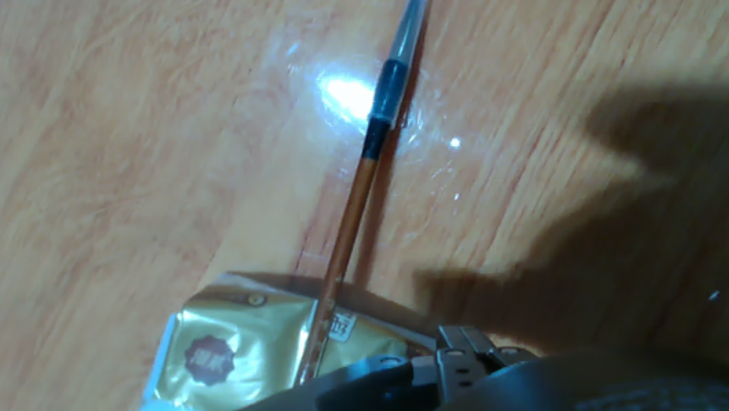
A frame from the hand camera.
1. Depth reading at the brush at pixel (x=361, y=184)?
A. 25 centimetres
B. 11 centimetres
A
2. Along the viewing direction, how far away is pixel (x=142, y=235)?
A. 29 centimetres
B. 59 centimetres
A
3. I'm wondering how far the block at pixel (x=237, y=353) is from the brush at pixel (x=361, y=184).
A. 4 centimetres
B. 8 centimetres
B
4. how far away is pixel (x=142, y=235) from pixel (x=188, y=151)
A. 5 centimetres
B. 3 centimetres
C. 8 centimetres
A
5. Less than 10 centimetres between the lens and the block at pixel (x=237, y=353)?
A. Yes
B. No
B
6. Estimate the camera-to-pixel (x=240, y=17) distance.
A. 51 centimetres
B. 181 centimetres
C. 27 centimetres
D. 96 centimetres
C
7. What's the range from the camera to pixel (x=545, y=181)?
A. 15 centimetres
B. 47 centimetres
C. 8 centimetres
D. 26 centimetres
D
